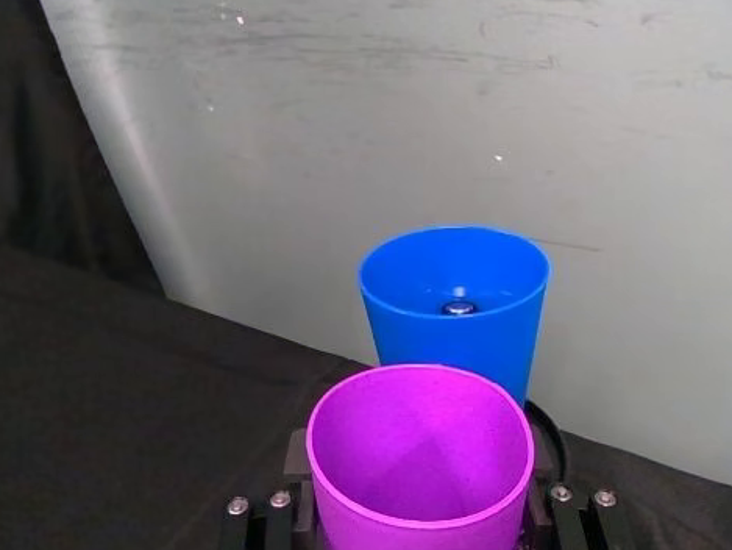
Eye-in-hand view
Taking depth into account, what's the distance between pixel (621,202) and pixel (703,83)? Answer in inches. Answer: ~5.2 in
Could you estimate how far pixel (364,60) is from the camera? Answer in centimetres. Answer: I'd say 66.4 cm.
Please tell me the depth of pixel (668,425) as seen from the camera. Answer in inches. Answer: About 27.8 in from the camera.
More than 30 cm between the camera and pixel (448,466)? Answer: no
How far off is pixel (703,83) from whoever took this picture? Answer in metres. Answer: It's about 0.502 m away.
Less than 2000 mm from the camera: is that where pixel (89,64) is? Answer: yes
